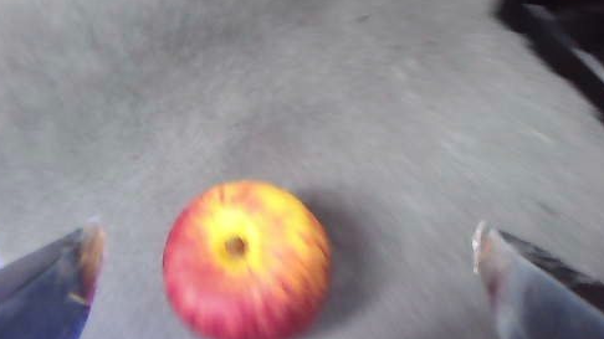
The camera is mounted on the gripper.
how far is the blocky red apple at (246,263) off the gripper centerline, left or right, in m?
Left: 0.018 metres
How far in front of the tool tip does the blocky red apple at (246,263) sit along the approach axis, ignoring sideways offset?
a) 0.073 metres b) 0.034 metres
a) 0.073 metres
